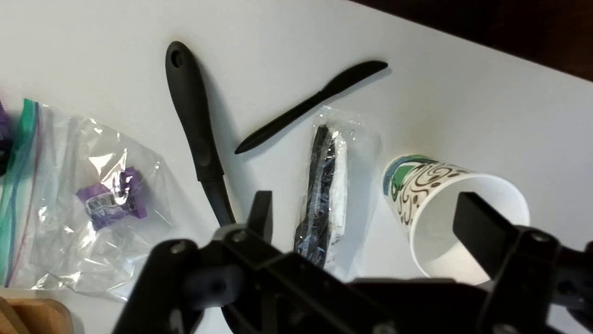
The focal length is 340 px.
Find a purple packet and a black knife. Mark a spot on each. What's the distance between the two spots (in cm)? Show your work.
Purple packet: pixel (112, 203), depth ≈ 31.5 cm
Black knife: pixel (361, 71), depth ≈ 31.2 cm
Gap in the image plane ≈ 26.1 cm
Depth gap = 31.5 − 31.2 = 0.3 cm
Distance = √(gap in the image plane² + depth gap²) = √(26.1² + 0.3²) = 26.1 cm
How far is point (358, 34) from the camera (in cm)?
30.8
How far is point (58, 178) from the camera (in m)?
0.316
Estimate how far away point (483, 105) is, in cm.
33.9
